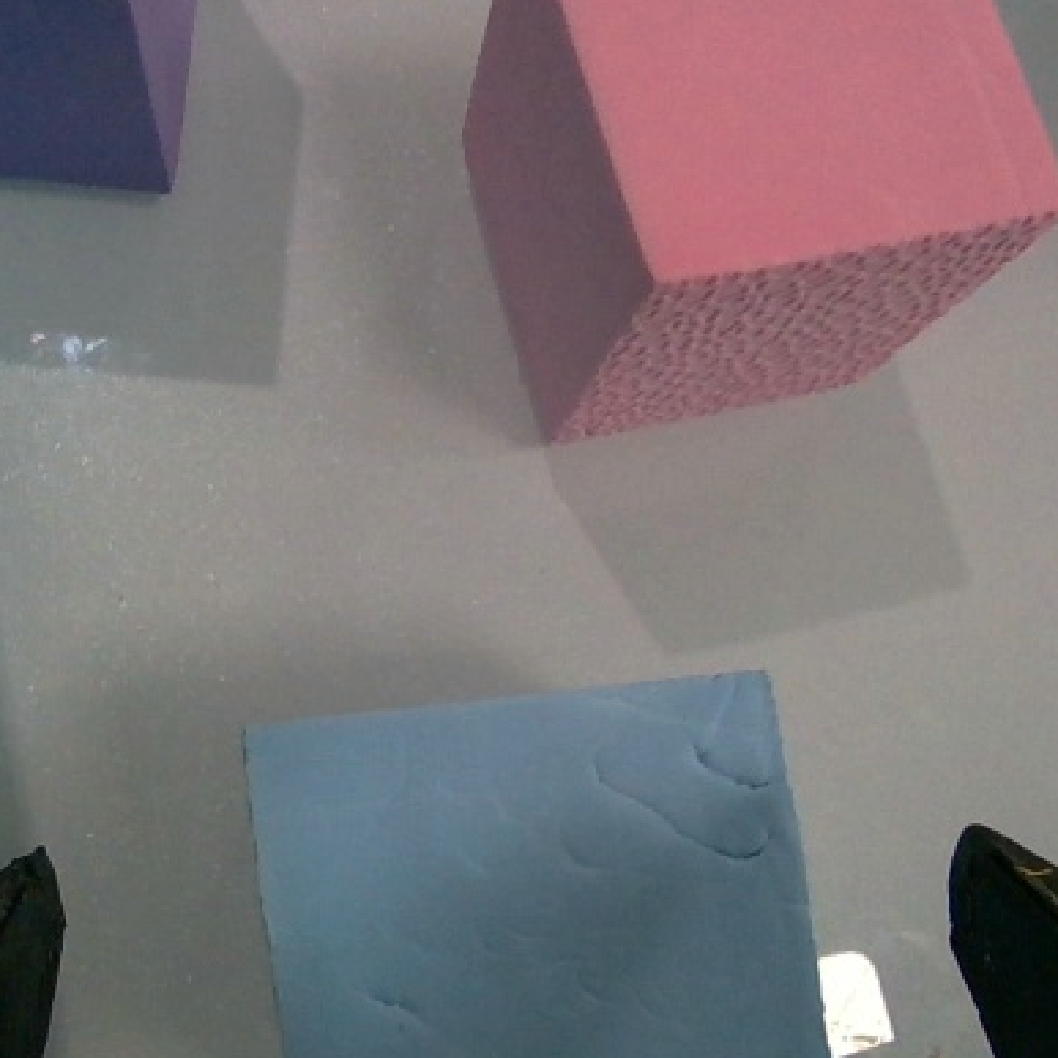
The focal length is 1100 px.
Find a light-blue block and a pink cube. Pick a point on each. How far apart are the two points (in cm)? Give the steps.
Light-blue block: pixel (537, 900), depth ≈ 11.5 cm
Pink cube: pixel (755, 154), depth ≈ 13.7 cm
Difference across the image ≈ 9.4 cm
Depth difference = 13.7 − 11.5 = 2.2 cm
Straight-line distance = √(difference across the image² + depth difference²) = √(9.4² + 2.2²) = 9.7 cm
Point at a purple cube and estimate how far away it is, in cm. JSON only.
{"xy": [15, 58], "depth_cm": 15.9}
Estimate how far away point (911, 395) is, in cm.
20.2
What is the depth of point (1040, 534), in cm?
19.9
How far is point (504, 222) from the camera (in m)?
0.19
